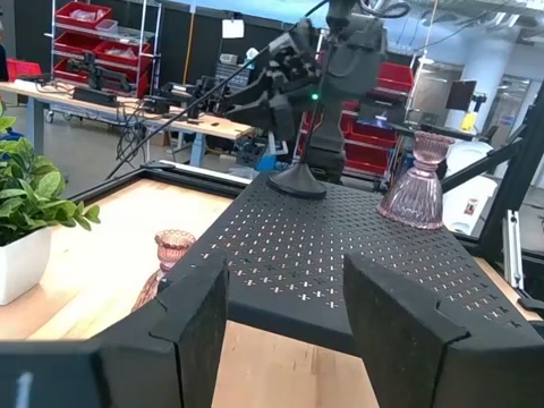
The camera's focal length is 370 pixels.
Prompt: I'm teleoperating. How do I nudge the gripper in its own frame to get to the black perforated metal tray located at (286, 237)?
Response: 0.5 inches to the right, 2.5 inches down, 6.4 inches forward

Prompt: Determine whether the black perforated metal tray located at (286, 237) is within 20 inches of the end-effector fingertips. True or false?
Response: true

